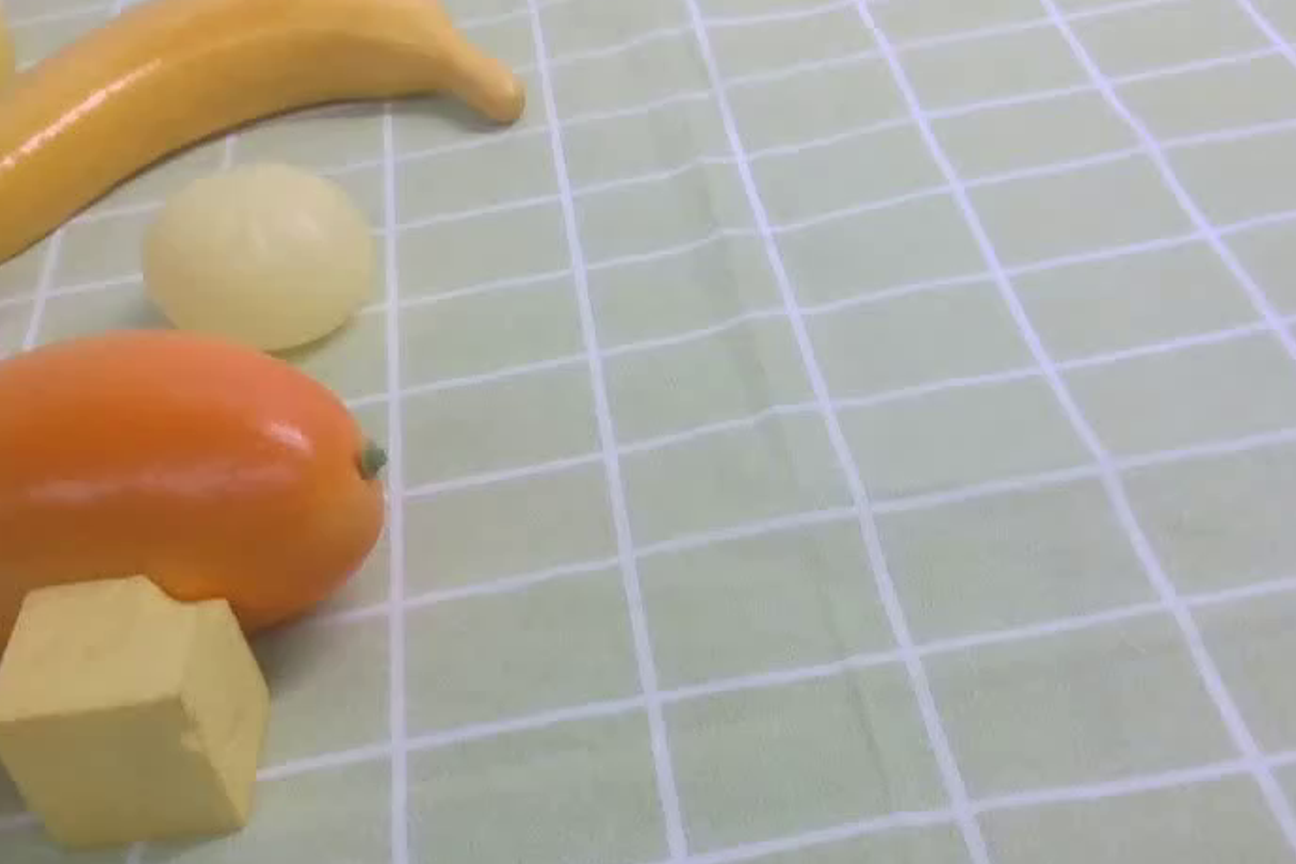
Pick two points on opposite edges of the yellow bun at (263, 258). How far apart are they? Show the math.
Actual size ≈ 5.9 cm
Endpoints: (142, 258), (377, 258)
Apparent size = 377 − 142 = 235 px
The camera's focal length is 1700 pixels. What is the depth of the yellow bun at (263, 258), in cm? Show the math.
Depth = focal length × actual size / apparent size = 1700 × 5.9 / 235 = 42.7 cm
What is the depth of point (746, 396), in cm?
38.7
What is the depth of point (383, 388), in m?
0.42
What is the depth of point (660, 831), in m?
0.30
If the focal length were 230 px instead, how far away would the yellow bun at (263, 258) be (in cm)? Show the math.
Depth = focal length × actual size / apparent size = 230 × 5.9 / 235 = 5.8 cm
